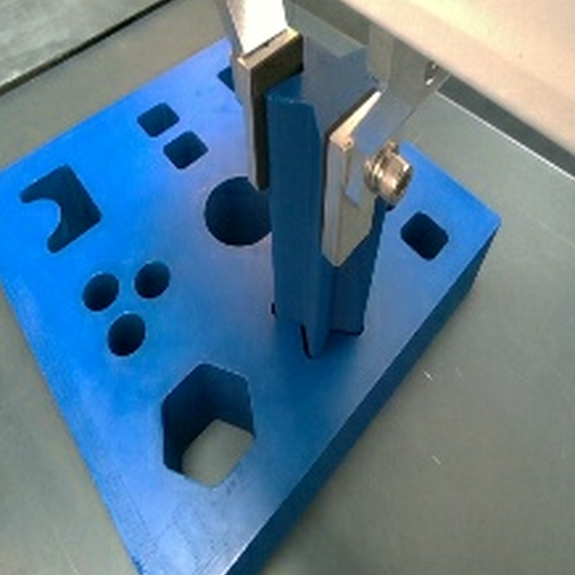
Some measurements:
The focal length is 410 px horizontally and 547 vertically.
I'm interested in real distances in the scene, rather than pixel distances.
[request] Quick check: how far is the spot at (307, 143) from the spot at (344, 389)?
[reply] about 9.2 cm
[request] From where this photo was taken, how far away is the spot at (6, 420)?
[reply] about 23.3 cm
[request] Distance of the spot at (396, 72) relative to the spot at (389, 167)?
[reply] about 1.9 cm
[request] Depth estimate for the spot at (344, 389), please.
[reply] about 19.0 cm
